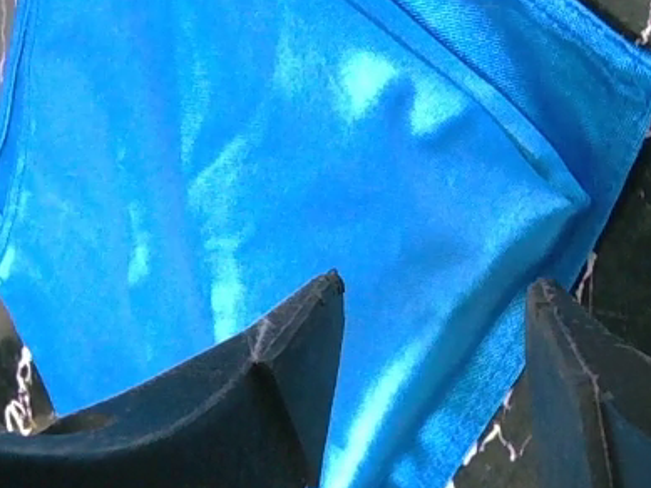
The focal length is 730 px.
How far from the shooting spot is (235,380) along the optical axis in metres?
0.09

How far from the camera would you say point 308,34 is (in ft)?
0.64

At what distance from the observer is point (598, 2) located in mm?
140

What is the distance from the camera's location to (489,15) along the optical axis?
0.16 meters

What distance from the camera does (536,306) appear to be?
0.12m

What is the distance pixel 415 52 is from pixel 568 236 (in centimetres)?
5.7

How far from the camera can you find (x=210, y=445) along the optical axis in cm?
7.6

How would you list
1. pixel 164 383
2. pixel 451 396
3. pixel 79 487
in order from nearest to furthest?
1. pixel 79 487
2. pixel 164 383
3. pixel 451 396

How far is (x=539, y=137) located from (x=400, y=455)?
104 millimetres

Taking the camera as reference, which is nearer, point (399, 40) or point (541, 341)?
point (541, 341)

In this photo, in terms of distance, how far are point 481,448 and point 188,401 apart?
12.5 cm

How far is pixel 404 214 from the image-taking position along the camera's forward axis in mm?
185

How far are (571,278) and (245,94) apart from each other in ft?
0.38

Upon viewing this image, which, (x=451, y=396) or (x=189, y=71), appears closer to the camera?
(x=451, y=396)

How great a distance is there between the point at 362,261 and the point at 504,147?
0.190 ft

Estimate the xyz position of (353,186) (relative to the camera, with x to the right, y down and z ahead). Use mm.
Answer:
(8, -16, 197)

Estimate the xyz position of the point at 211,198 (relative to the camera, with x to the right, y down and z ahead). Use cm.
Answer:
(-3.5, -1.5, 24.8)

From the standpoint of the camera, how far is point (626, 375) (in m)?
0.09

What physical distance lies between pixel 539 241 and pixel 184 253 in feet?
0.48

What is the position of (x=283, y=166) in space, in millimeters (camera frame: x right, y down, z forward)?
(-11, -23, 218)

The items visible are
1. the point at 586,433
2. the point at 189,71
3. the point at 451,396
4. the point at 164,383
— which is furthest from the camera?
the point at 189,71

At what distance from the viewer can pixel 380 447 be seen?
208 mm

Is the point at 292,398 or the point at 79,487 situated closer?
the point at 79,487
